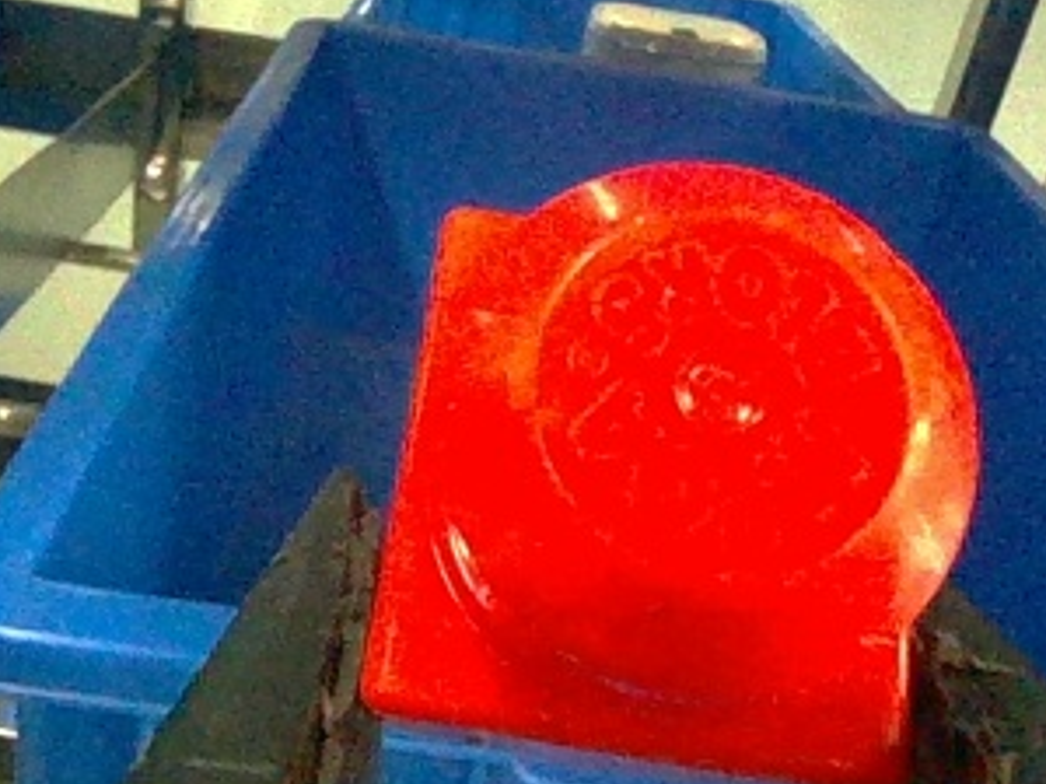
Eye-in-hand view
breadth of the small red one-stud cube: 3 cm
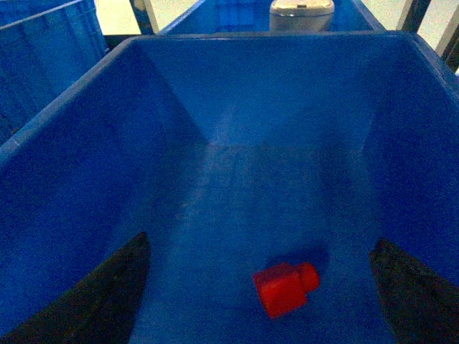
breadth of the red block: 4 cm
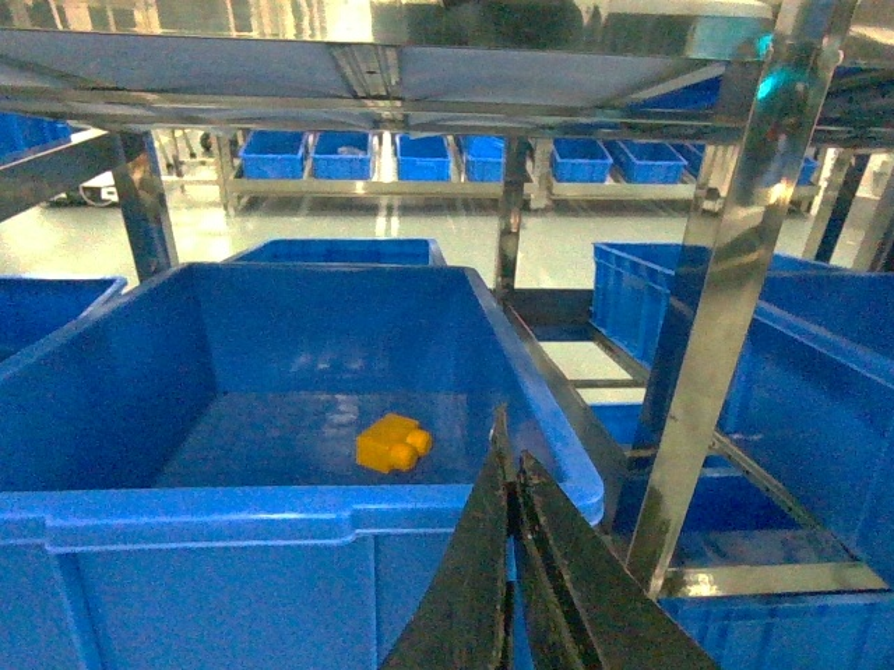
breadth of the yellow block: 7 cm
